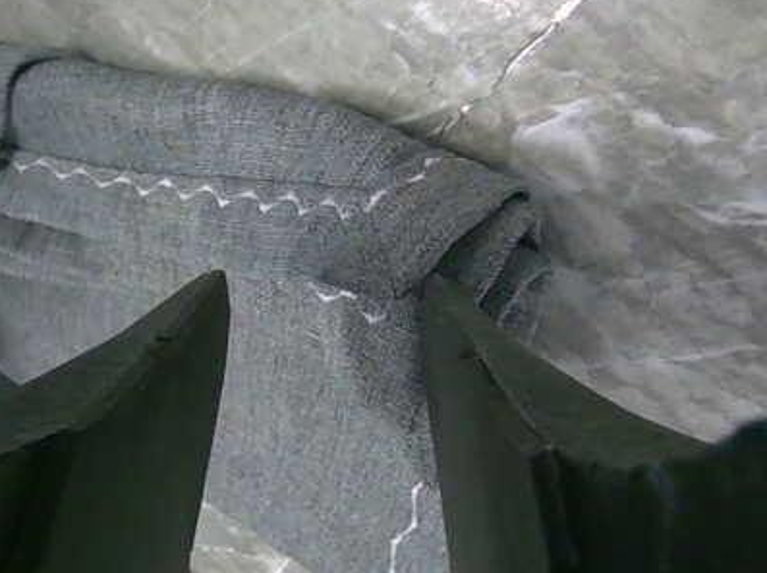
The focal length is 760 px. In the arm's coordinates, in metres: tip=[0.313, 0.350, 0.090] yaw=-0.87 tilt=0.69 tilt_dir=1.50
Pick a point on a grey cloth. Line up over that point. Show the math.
Grey cloth: pixel (113, 184)
Going straight down, the gripper lands at: (447, 191)
Gap right in the picture ~ -0.126 m
Gap up in the picture ~ -0.025 m
Picture right, in the arm's axes = (cos(yaw), sin(yaw)) = (cos(-0.87), sin(-0.87)) = (0.645, -0.764)
Picture up, in the arm's axes = (-sin(yaw), cos(yaw)) = (0.764, 0.645)
Move = gap right * picture right + gap up * picture up = -0.126 * (0.645, -0.764) + (-0.025) * (0.764, 0.645) = (-0.100, 0.080) m
New position = tip + move = (0.313, 0.350) + (-0.100, 0.080) = (0.213, 0.430) m
Distance to move = sqrt((-0.100)**2 + 0.080**2) = 0.128 m
Lined up already (within 0.02 m)? 0.128 >= 0.02, so no
